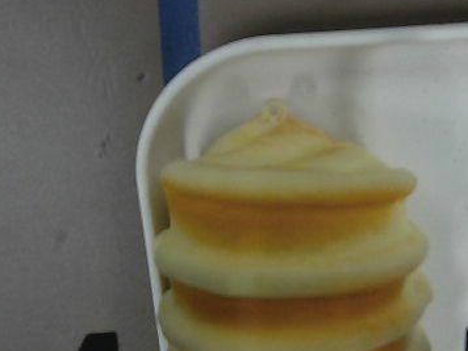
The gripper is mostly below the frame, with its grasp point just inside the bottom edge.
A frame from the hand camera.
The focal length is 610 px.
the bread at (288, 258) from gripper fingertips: 4.6 centimeters
